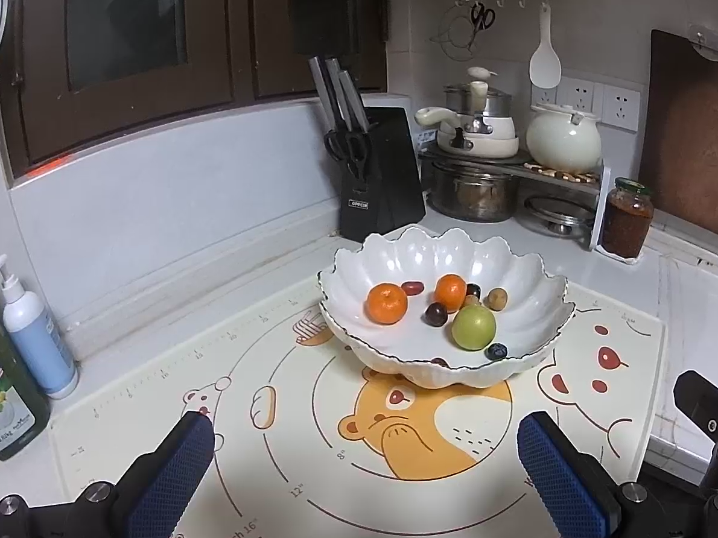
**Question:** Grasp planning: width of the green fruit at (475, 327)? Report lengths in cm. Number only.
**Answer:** 4.7

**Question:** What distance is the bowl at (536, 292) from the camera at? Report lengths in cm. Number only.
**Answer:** 42.9

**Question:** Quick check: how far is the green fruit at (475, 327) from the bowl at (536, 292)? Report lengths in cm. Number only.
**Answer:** 12.2

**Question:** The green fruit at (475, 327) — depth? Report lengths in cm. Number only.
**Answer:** 37.1

